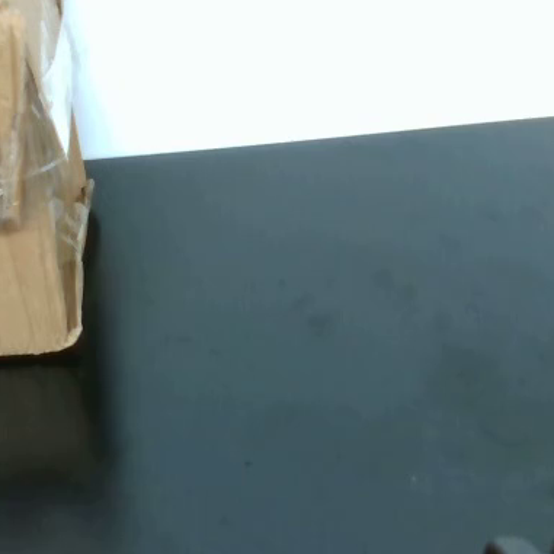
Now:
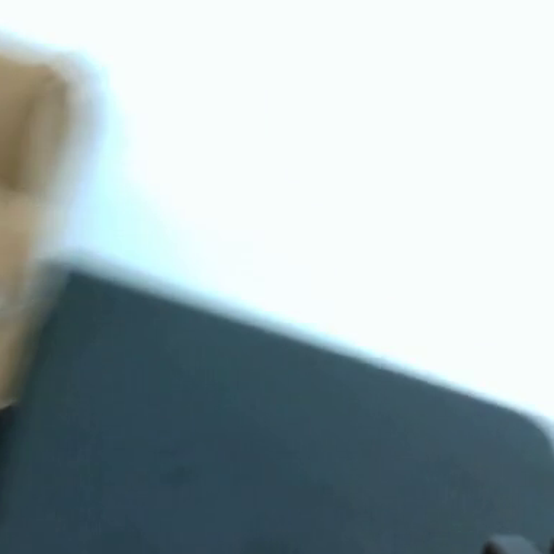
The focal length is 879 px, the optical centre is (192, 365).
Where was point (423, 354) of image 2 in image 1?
[552, 87]
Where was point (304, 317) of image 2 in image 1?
[393, 108]
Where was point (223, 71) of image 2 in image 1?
out of view
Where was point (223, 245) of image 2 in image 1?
[264, 62]
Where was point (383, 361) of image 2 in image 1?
[507, 117]
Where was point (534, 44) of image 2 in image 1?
out of view
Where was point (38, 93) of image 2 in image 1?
out of view
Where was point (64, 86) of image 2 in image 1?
out of view
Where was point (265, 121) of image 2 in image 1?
out of view
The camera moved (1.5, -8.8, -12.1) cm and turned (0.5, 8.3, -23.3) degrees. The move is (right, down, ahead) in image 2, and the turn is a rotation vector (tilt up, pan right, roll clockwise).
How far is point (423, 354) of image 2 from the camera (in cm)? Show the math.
Same point in image 1: (552, 87)
Lens distortion: small
Without the rotation = (552, 87) rotated by (-0.5, -8.3, 23.3) degrees = (486, 241)
Shift in y = 241 - 354 = -113 px
Pixels from centre = 241 - 365 = -124 px
Depth = (focal length · move down - pixels from centre · move ahead) / shift = (879 · (-8.8) - (-124) · (-12.1)) / (-113) = (-7735.2 - 1500.4) / (-113) = -9235.6 / (-113) = 81.7 cm
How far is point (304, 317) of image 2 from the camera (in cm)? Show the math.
Same point in image 1: (393, 108)
Lens distortion: small
Without the rotation = (393, 108) rotated by (-0.5, -8.3, 23.3) degrees = (346, 196)
Shift in y = 196 - 317 = -121 px
Pixels from centre = 196 - 365 = -169 px
Depth = (focal length · move down - pixels from centre · move ahead) / shift = (879 · (-8.8) - (-169) · (-12.1)) / (-121) = (-7735.2 - 2044.9) / (-121) = -9780.1 / (-121) = 80.8 cm
